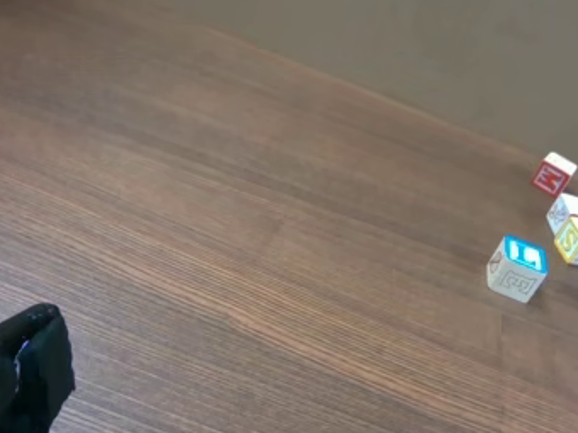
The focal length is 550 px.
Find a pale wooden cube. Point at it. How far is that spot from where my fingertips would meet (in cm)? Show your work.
Where the fingertips would meet: at (334, 334), depth ≈ 9.5 cm
Pale wooden cube: at (517, 267), depth ≈ 38.1 cm
Forward = object depth − fingertip depth = 38.1 − 9.5 = 28.6 cm
Right of the fingertips ≈ 12.4 cm
Down from the fingertips ≈ 5.5 cm
Straight-line distance = √(forward² + right² + down²) = √(28.6² + 12.4² + 5.5²) = 31.7 cm
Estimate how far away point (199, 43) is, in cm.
59.2
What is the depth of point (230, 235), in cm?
35.8
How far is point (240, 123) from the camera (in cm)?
48.0
